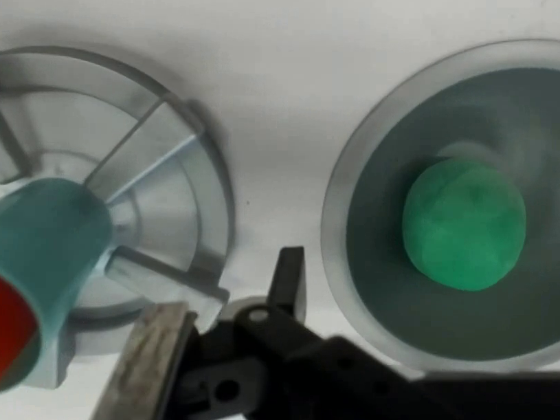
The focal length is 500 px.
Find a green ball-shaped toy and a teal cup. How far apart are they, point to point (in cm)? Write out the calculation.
Green ball-shaped toy: pixel (465, 205), depth ≈ 21.0 cm
Teal cup: pixel (38, 237), depth ≈ 17.1 cm
Difference in the image plane ≈ 15.4 cm
Depth difference = 21.0 − 17.1 = 3.9 cm
Straight-line distance = √(difference in the image plane² + depth difference²) = √(15.4² + 3.9²) = 15.9 cm
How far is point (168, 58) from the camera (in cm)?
21.0
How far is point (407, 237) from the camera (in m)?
0.224
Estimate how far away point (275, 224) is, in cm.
23.8
